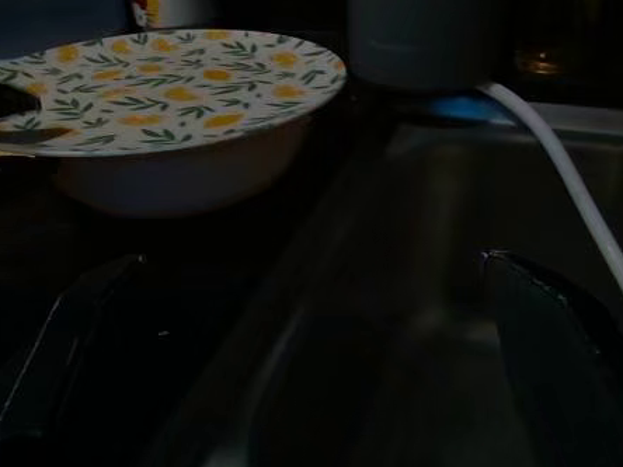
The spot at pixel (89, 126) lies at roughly 22.1 centimeters from the camera.
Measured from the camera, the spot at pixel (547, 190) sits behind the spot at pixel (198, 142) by 20.5 centimeters.
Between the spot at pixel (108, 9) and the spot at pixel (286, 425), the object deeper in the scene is the spot at pixel (108, 9).
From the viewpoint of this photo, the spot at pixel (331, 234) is 29.9 centimeters away.
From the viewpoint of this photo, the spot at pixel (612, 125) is 38.2 centimeters away.
